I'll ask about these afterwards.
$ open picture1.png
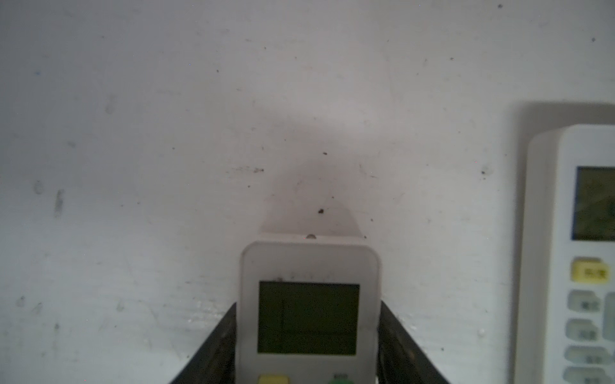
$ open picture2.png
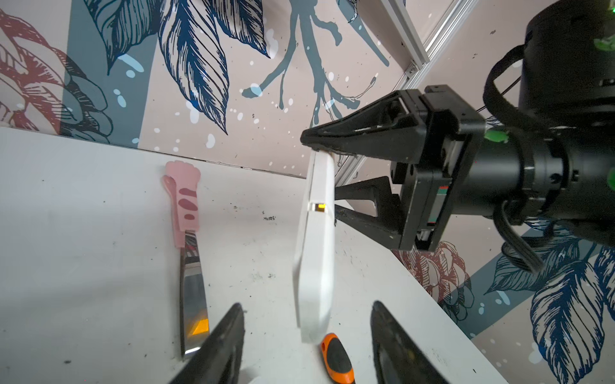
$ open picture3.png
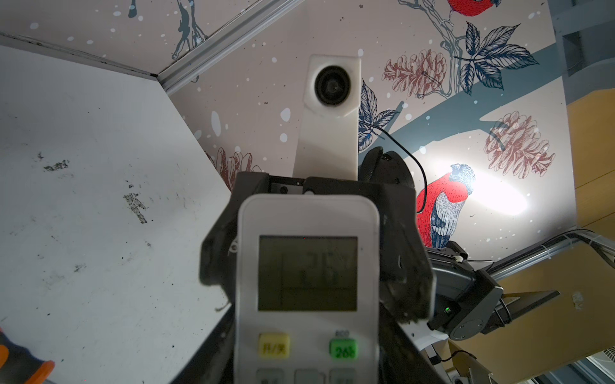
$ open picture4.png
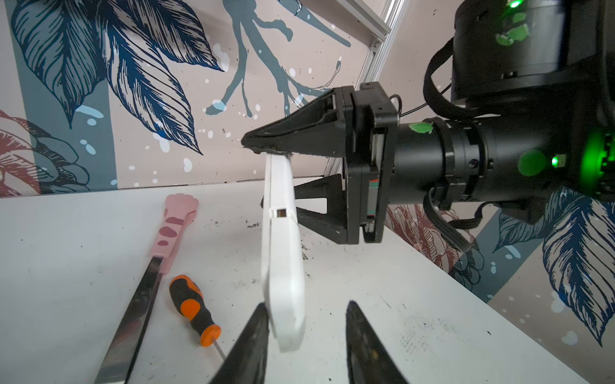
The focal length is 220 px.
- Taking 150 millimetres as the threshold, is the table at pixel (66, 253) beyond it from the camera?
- yes
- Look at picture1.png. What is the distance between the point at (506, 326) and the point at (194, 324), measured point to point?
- 140 millimetres
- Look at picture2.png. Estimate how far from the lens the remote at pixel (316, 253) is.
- 91 millimetres
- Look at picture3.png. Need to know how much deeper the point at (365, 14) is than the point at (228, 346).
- 489 millimetres
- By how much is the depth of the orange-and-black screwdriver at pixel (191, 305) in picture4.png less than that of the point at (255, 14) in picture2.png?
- 136 millimetres
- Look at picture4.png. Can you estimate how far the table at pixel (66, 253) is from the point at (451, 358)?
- 499 millimetres
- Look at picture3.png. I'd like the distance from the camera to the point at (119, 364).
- 215 millimetres
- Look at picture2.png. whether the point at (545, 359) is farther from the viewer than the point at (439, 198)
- yes
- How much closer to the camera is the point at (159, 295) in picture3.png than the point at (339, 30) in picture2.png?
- 165 millimetres
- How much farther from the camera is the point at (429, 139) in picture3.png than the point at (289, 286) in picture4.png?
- 550 millimetres
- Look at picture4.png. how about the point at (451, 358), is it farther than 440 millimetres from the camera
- no
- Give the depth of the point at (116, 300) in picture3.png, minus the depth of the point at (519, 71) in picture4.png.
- 115 millimetres
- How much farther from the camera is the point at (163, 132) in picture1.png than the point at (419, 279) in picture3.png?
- 20 millimetres
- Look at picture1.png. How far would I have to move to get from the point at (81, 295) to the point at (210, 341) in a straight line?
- 72 millimetres
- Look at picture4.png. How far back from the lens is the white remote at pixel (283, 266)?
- 89 millimetres
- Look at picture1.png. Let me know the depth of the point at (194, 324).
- 97 millimetres
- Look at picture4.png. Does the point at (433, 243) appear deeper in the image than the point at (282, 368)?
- yes
